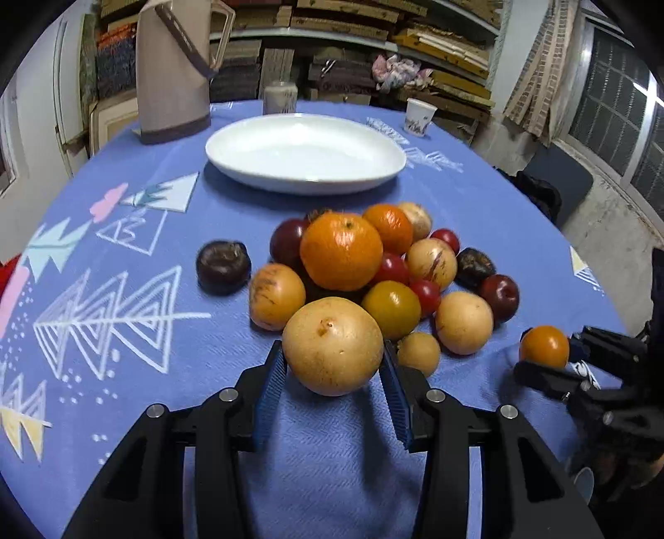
Find how much deeper the point at [447, 115] is than the point at [354, 203] in this image. 985 mm
How far into the scene is the point at [316, 322], counting from the camera? 103 mm
how far away is the point at [484, 188] from the camera in this shot 371 mm
I need to know which is nearer the camera, the point at [331, 397] or the point at [384, 261]. the point at [331, 397]
Depth of the point at [197, 295] from the viewer? 161 mm
How far is it from the point at [197, 295] over to the point at [316, 322]? 105 mm
